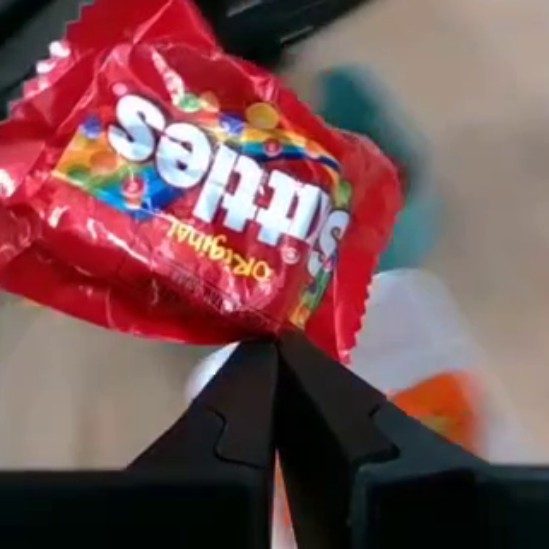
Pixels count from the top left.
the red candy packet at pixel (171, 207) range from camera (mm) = 95
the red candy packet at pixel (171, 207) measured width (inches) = 2.1
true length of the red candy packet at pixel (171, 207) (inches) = 3.0
